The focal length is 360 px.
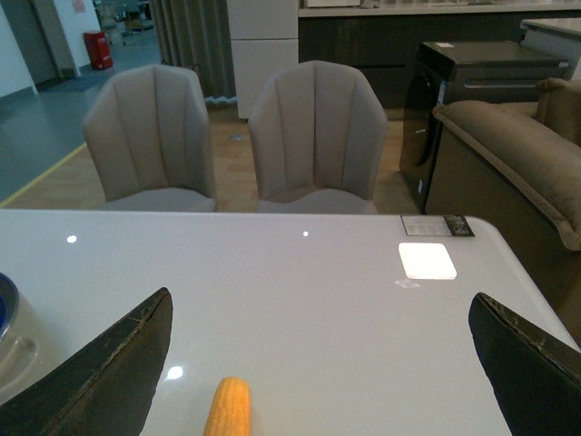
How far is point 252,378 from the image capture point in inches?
18.13

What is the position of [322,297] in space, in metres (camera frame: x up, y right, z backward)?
(-0.123, 0.052, -0.594)

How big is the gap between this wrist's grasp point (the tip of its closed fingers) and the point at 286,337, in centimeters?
44.7

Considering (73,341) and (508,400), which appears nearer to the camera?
(508,400)

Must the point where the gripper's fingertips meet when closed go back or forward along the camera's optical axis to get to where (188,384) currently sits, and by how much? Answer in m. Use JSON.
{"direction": "forward", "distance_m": 0.350}

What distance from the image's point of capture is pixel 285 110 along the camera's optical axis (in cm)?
115.1

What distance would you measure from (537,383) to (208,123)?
1.17 meters

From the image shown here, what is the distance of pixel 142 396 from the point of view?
84 millimetres

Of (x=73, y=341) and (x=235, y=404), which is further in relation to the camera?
(x=73, y=341)

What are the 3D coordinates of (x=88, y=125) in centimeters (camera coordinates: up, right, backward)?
(30.6, -64.0, -113.5)

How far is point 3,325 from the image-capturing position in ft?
1.18

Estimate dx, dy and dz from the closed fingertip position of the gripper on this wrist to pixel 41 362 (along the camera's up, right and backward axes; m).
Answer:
(-0.126, -0.271, -0.278)

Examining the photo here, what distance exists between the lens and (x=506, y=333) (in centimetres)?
8.5

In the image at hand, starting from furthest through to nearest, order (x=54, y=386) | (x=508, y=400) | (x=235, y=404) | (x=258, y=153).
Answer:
(x=258, y=153)
(x=235, y=404)
(x=508, y=400)
(x=54, y=386)

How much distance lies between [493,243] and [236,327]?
52.5cm

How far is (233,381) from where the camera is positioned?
0.41 meters

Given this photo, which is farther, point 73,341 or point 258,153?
point 258,153

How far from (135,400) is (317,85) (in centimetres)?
116.8

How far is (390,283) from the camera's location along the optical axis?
62.0 cm

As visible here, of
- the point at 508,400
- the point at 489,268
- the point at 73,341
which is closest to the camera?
the point at 508,400

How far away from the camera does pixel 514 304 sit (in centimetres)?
57.8

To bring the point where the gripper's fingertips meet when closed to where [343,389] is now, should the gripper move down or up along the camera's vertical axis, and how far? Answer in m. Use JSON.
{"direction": "down", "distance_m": 0.187}

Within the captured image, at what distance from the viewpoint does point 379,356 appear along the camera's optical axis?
0.49 m

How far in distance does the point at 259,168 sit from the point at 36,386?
1.16m

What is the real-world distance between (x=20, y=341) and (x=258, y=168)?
35.45 inches

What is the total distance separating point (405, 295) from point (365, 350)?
0.451 ft

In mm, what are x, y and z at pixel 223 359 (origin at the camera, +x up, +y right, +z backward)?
(-185, -90, -487)
